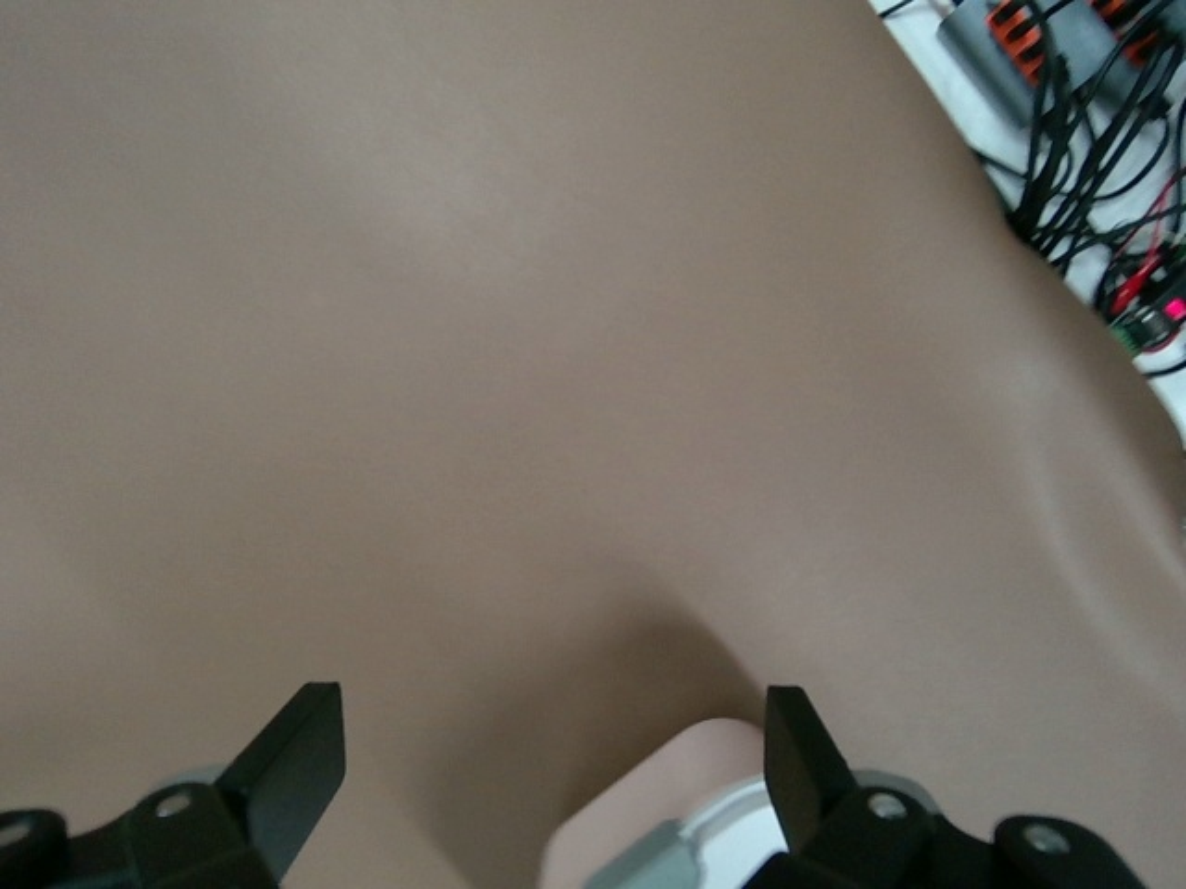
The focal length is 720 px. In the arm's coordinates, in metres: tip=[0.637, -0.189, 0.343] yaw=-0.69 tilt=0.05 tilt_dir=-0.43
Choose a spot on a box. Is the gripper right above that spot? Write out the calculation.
Box: at (651, 806)
Spot straight below the gripper: (559, 505)
Gap right in the picture ≈ 0.051 m
Gap up in the picture ≈ -0.175 m
Picture right, in the arm's axes = (cos(yaw), sin(yaw)) = (cos(-0.69), sin(-0.69)) = (0.771, -0.637)
Picture up, in the arm's axes = (-sin(yaw), cos(yaw)) = (0.637, 0.771)
Move = gap right × picture right + gap up × picture up = 0.051 × (0.771, -0.637) + (-0.175) × (0.637, 0.771) = (-0.072, -0.167) m
New position = tip + move = (0.637, -0.189) + (-0.072, -0.167) = (0.565, -0.356) m
Distance to move = √((-0.072)² + (-0.167)²) = 0.182 m
Lined up (within 0.02 m)? 0.182 ≥ 0.02, so no
